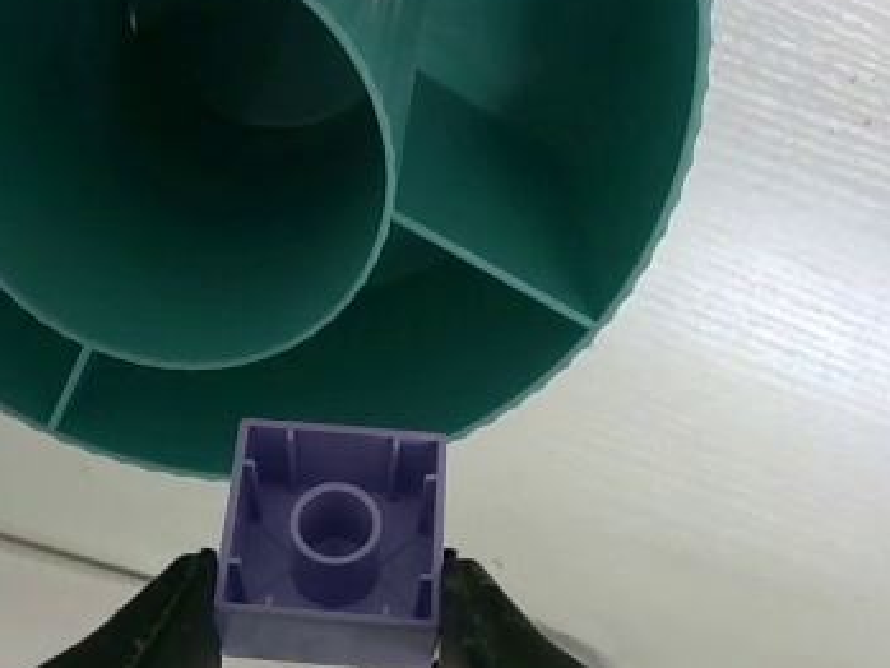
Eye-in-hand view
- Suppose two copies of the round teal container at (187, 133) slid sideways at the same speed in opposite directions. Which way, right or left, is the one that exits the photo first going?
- Left.
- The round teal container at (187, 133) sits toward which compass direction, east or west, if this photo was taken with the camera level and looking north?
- West.
